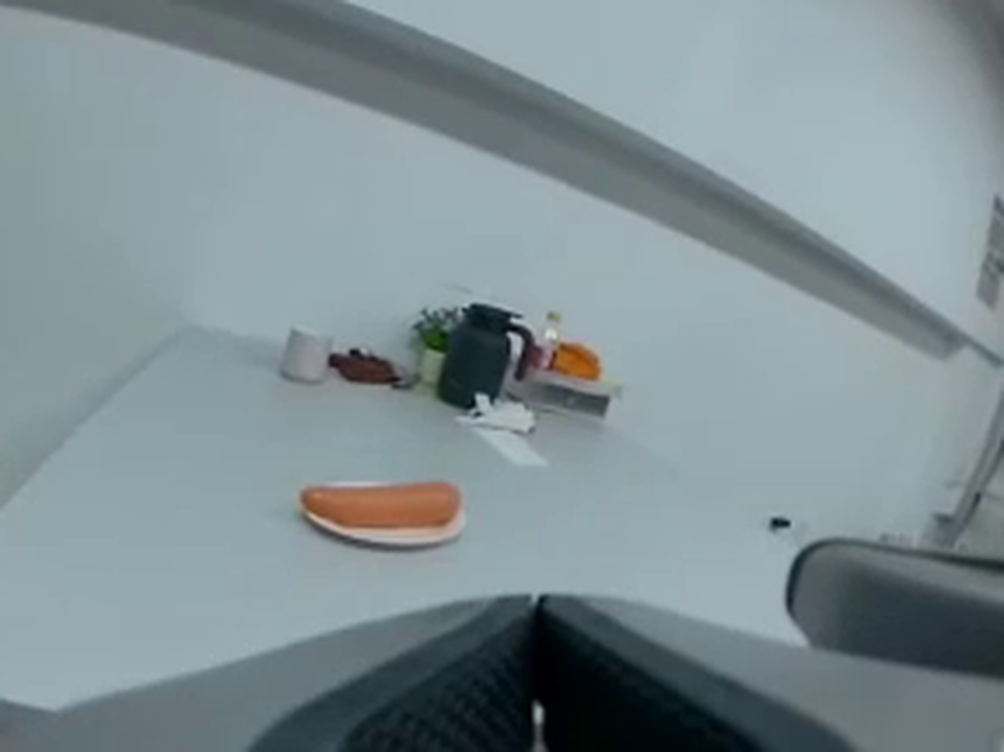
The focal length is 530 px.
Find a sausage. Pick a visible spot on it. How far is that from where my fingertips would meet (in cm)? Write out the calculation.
Where the fingertips would meet: at (554, 578), depth ≈ 11.0 cm
Sausage: at (379, 508), depth ≈ 48.7 cm
Ahead = object depth - fingertip depth = 48.7 - 11.0 = 37.7 cm
Right of the fingertips ≈ -14.2 cm
Down from the fingertips ≈ 11.4 cm
Total distance = sqrt(ahead^2 + right^2 + down^2) = sqrt(37.7^2 + (-14.2)^2 + 11.4^2) = 41.9 cm
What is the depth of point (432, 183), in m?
1.181
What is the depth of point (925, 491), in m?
2.644
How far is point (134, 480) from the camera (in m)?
0.433
